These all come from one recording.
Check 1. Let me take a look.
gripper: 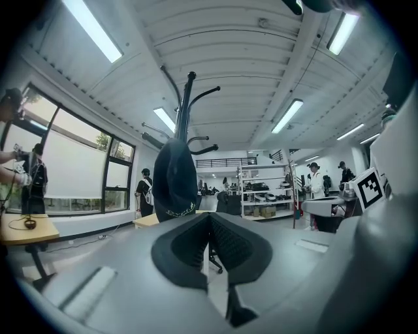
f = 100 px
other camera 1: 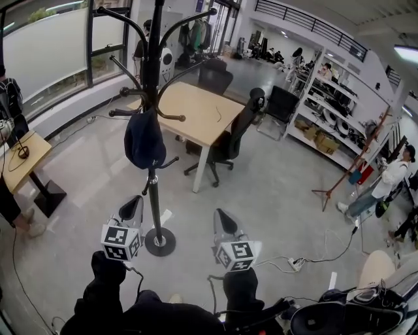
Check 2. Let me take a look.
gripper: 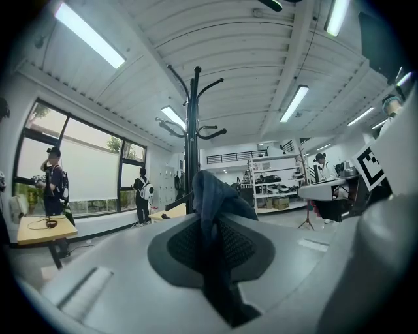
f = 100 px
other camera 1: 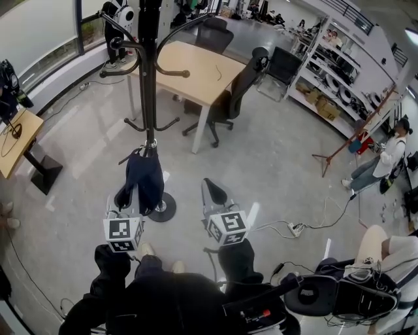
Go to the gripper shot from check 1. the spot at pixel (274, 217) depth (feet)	8.6
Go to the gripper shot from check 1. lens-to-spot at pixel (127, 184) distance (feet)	9.0
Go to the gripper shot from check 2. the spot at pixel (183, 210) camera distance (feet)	4.7
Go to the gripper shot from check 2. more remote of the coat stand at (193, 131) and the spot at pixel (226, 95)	spot at pixel (226, 95)
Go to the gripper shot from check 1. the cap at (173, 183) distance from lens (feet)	0.7
